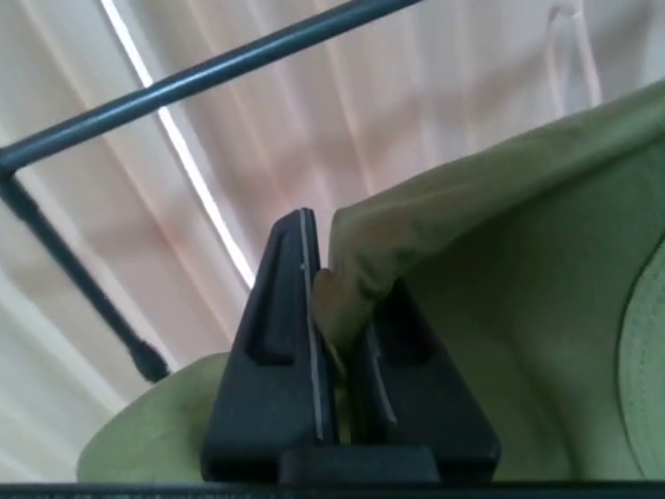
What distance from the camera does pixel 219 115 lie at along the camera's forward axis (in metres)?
0.69

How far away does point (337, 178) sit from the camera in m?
0.79

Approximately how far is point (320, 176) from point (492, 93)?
30.9 centimetres

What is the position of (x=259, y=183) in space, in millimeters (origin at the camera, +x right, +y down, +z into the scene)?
(-125, -114, 771)

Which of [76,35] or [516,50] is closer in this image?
[76,35]

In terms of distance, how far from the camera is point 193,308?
90.2cm

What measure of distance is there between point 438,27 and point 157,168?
0.48 metres

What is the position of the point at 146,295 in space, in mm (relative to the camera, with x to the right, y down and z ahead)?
(-354, 87, 835)

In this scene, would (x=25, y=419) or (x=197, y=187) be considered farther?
(x=25, y=419)

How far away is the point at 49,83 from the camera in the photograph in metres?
0.62

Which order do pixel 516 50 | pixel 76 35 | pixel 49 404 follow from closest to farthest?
pixel 76 35 → pixel 516 50 → pixel 49 404

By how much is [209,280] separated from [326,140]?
345 mm

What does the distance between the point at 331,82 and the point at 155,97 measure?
1.230 ft

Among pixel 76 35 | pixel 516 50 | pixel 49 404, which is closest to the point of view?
pixel 76 35

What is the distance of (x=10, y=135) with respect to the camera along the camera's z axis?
0.63 metres

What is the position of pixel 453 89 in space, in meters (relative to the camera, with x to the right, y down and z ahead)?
(0.192, -0.257, 0.747)

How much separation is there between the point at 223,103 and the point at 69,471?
104.7 cm

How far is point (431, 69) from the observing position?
0.72 meters

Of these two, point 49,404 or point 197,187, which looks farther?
point 49,404

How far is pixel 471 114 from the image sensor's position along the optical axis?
0.78 metres

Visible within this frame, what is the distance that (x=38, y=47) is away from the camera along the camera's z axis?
59.0 cm

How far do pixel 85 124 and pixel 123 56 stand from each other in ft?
0.91

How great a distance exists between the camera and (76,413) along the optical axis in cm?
102.2
